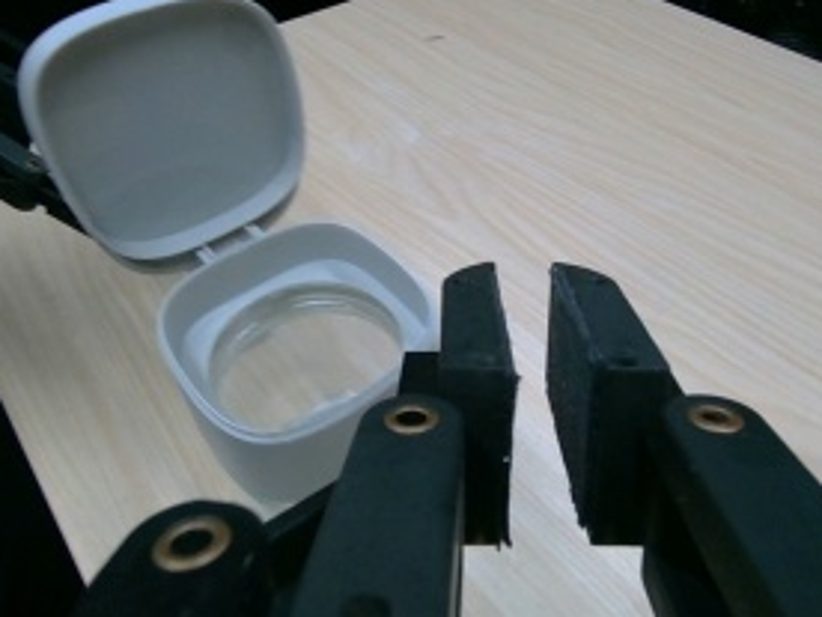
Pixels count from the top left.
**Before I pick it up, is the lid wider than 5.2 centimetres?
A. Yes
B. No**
A

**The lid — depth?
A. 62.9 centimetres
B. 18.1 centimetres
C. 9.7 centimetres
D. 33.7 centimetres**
B

